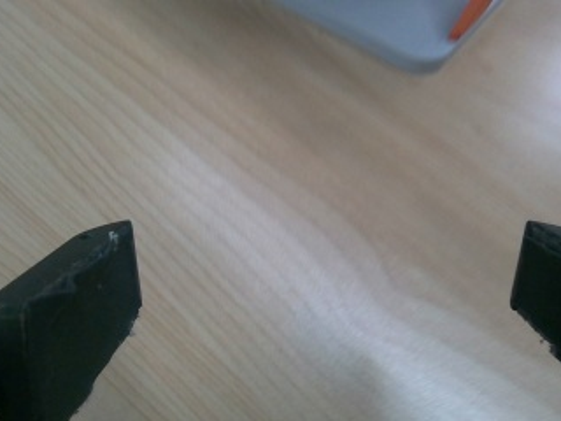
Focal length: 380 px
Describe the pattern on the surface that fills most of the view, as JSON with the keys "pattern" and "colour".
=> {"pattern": "wood grain", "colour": "light brown"}
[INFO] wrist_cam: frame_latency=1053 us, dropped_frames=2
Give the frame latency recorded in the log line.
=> 1053 us
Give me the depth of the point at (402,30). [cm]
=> About 24.5 centimetres.
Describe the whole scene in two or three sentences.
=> A pale wooden surface with visible grain fills most of the view, and a dark gripper finger shows at each side. At the top, the rounded corner of a flat grey object comes into view with a bit of something orange on it. The rest of the surface is clear.
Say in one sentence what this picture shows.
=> A close view of a light wooden surface between two dark gripper fingers, with part of a grey object and something orange at the top edge.
